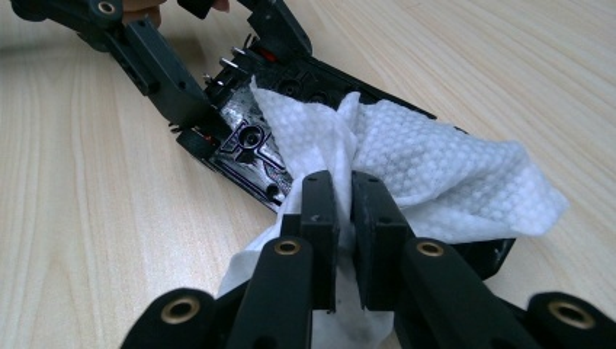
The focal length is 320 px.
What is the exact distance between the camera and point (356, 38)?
22.0 centimetres

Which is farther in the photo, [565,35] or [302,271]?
[565,35]

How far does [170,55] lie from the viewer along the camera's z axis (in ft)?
0.397

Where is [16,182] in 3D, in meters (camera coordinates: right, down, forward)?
(-0.156, 0.004, 0.168)

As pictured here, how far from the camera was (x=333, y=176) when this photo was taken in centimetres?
9.3

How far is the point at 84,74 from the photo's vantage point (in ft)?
0.719

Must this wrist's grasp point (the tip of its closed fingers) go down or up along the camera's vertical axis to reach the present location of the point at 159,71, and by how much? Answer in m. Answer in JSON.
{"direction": "up", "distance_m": 0.045}

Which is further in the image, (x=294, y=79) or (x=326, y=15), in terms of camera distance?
(x=326, y=15)

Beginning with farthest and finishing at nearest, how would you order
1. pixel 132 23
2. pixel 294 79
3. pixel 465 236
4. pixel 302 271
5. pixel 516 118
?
pixel 516 118, pixel 294 79, pixel 132 23, pixel 465 236, pixel 302 271

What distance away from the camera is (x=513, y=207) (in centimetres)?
9.3

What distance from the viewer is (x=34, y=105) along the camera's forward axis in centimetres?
20.4

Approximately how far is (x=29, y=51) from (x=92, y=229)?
18.8cm

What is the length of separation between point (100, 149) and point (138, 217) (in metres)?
0.057

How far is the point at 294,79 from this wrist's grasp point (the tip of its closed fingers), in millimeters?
63

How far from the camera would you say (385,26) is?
8.86 inches

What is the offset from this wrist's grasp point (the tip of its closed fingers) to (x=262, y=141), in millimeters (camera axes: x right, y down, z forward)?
(-28, -21, 24)

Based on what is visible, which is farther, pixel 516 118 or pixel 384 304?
pixel 516 118

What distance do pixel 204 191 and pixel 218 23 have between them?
15.4cm

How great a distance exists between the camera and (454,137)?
95mm

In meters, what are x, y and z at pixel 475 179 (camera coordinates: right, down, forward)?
(0.050, 0.002, 0.094)

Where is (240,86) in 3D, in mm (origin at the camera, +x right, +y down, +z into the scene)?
(-31, -41, 148)

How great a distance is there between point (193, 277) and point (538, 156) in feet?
0.559

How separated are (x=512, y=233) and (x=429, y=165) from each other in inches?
1.22

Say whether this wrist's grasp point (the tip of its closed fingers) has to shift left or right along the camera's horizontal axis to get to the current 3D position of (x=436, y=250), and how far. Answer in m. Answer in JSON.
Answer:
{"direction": "right", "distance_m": 0.018}

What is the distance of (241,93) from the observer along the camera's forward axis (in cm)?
14.7

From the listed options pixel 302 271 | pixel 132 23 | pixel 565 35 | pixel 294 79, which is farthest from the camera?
pixel 565 35

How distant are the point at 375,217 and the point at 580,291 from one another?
0.347 feet
